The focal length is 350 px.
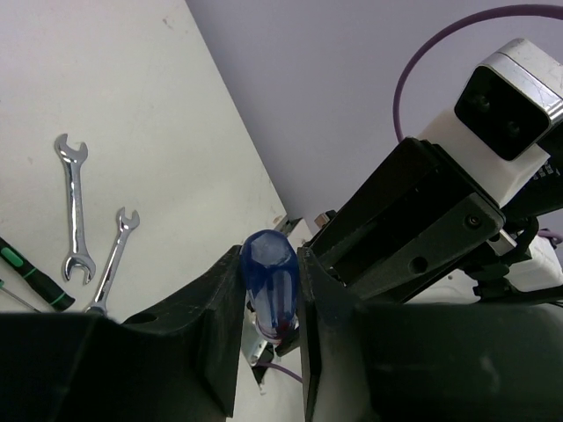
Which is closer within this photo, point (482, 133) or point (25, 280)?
point (482, 133)

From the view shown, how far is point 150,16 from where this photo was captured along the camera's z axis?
58.9cm

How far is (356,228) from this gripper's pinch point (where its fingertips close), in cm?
5.2

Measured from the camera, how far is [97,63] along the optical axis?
1.509 feet

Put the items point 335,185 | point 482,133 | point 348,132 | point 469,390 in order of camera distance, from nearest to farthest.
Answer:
point 469,390, point 482,133, point 348,132, point 335,185

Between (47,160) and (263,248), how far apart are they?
13.78 inches

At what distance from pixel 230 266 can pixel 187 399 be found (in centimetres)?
5.2

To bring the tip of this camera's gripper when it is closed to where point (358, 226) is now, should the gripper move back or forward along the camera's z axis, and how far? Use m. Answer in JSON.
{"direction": "forward", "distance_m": 0.028}

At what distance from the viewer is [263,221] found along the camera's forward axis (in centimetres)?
71.1

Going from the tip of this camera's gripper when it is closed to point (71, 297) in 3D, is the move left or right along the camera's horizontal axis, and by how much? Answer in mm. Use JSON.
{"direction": "left", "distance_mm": 205}

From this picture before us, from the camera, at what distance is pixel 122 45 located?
1.673 feet

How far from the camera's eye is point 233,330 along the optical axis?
111 millimetres

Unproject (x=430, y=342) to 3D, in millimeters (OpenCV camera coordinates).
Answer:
(14, 12, 32)

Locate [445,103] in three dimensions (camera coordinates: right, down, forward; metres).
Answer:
(0.305, -0.212, 0.643)

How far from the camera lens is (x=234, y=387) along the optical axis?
119mm

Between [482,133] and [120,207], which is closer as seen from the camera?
[482,133]

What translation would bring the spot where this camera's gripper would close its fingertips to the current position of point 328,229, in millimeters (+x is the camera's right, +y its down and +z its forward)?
(29, -9, 29)

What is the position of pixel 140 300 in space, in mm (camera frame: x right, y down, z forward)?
(-174, 102, 413)

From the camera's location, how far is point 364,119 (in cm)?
70.3

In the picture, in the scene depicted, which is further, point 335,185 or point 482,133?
point 335,185

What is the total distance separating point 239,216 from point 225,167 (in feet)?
0.317

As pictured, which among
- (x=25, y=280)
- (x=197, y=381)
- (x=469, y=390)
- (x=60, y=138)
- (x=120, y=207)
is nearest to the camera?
(x=469, y=390)

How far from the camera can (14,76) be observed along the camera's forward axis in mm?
363

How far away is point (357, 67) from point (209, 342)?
0.695 m

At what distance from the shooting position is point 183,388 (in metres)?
0.063

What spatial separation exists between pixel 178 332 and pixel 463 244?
14.6 centimetres

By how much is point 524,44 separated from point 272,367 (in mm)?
559
